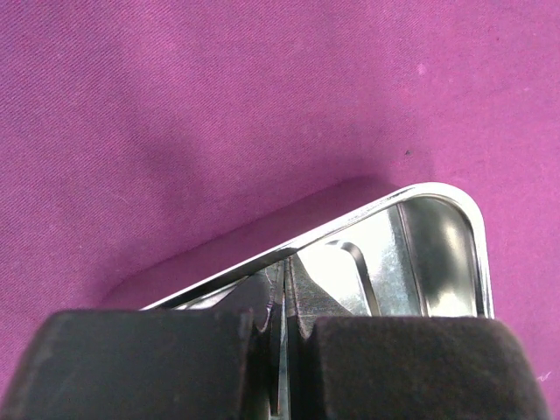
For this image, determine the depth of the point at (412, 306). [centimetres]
17.8 centimetres
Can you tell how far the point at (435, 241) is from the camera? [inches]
5.7 inches
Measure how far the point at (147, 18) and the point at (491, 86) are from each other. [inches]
5.8 inches
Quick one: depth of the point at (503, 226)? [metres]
0.186 metres
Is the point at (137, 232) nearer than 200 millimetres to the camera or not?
yes
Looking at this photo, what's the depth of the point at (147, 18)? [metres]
0.112 metres
